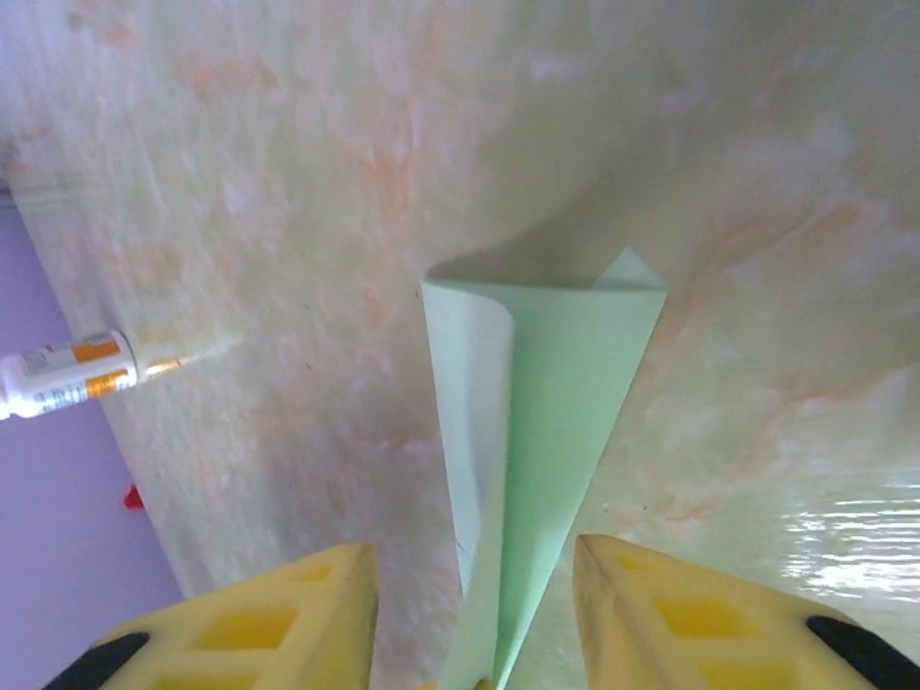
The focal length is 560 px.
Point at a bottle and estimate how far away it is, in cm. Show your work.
Position in the image: (55, 377)
Edges: (56, 345), (71, 403)
Apparent span = √((71 − 56)² + (403 − 345)²) = 60 px
True span ≈ 4.8 cm
Distance from the camera = focal length × true span / apparent span = 560 × 4.8 / 60 = 44.8 cm
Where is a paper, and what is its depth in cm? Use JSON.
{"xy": [535, 365], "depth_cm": 16.5}
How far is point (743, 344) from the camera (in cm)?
12.3
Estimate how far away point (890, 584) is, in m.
0.116
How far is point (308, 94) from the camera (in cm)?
20.3
